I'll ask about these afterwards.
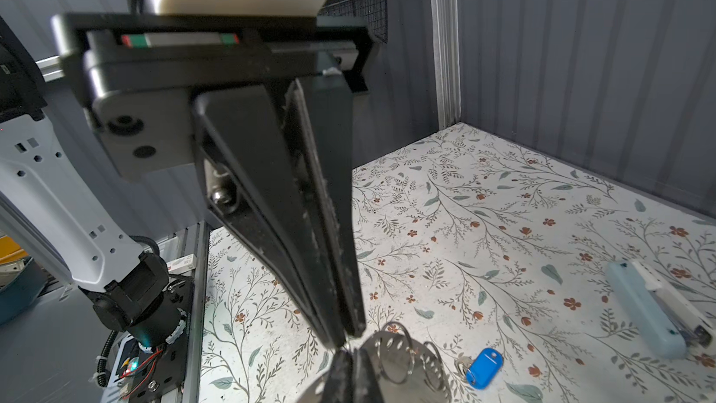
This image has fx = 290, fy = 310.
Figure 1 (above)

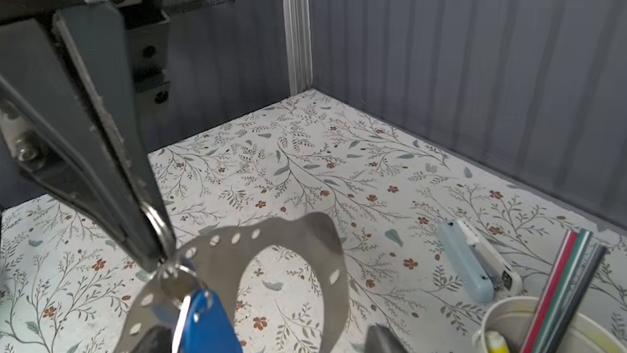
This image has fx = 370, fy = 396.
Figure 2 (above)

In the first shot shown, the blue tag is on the right.
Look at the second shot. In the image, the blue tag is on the left.
